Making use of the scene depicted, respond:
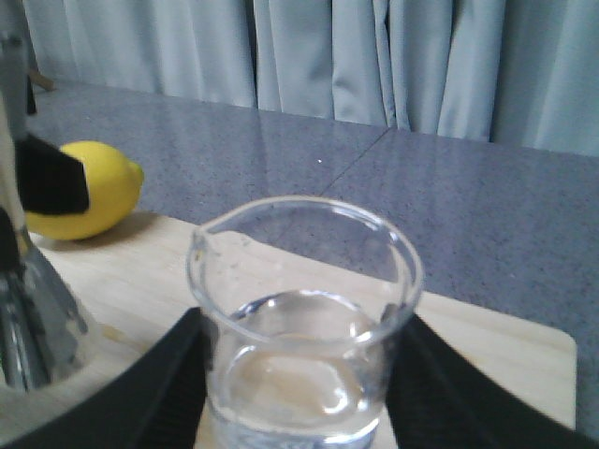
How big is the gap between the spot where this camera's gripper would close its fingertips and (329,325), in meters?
0.008

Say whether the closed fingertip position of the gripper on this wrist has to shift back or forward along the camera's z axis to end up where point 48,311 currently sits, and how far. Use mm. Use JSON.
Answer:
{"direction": "forward", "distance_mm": 50}

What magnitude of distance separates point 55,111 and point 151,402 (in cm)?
72.4

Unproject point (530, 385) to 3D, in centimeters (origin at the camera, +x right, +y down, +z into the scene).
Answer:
(10.9, 8.2, 22.2)

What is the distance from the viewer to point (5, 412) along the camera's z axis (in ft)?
0.712

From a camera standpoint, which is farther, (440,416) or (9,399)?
(9,399)

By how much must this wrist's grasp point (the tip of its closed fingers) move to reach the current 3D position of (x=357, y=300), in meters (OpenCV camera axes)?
(0.013, -0.010, 0.001)

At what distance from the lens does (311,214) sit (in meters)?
0.107

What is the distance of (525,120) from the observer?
0.527 m

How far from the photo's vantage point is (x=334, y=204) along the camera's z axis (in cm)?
10.5

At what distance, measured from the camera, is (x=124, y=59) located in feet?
2.487

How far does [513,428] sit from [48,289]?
0.160 meters

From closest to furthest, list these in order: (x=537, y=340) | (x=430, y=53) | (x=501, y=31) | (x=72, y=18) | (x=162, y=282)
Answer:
(x=537, y=340)
(x=162, y=282)
(x=501, y=31)
(x=430, y=53)
(x=72, y=18)

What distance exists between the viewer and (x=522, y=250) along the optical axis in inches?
13.77

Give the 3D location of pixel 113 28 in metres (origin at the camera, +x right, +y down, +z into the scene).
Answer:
(-0.302, -0.296, 0.736)

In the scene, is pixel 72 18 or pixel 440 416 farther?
pixel 72 18

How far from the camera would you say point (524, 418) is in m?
0.069

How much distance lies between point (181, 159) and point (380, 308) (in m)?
0.443

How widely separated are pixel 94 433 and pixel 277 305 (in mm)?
59

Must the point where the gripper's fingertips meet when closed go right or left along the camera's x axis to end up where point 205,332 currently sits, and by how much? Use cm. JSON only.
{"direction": "left", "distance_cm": 2.2}

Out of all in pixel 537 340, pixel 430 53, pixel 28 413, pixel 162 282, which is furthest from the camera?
pixel 430 53

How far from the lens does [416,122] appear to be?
582 mm

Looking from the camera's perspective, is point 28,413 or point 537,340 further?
point 537,340

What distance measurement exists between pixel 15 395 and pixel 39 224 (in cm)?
12.2

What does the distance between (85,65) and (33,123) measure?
209mm

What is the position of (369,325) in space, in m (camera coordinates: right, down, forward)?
(0.017, 0.029, 0.119)

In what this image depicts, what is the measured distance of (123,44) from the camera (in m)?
0.743
